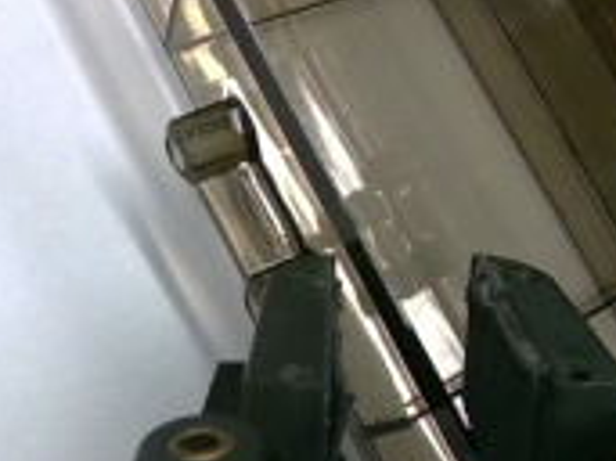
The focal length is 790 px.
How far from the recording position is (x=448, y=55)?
149 mm

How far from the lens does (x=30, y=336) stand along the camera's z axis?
11.3 cm

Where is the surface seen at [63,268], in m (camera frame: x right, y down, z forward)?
(-0.036, 0.006, 0.118)

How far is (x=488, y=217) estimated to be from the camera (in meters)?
0.136

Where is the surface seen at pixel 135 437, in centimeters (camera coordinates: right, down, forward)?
(-2.5, 3.0, 11.3)

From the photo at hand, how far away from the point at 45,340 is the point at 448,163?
0.238ft

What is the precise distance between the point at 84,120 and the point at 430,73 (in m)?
0.062

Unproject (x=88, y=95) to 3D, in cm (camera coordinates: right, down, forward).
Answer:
(-3.2, -2.0, 11.7)

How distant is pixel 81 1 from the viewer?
0.385 feet

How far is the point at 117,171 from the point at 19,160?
15 mm

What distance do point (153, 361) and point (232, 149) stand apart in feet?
0.123

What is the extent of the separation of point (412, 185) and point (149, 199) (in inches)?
1.74

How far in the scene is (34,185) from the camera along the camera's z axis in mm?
121

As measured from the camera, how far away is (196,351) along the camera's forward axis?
0.104 metres

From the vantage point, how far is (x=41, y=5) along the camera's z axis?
4.89 inches

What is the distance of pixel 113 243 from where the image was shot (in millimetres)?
122

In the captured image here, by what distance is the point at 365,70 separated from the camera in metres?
0.138
